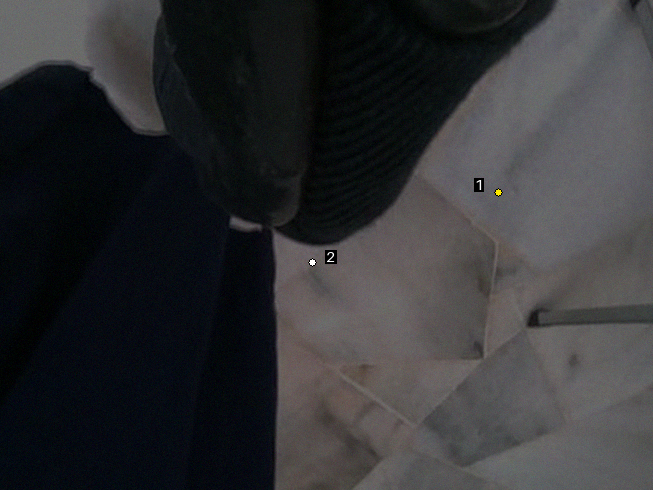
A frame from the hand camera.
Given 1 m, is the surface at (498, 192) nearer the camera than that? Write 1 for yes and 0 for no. 1
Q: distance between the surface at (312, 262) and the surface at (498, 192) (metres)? 0.260 m
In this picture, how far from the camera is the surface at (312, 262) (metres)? 0.840 m
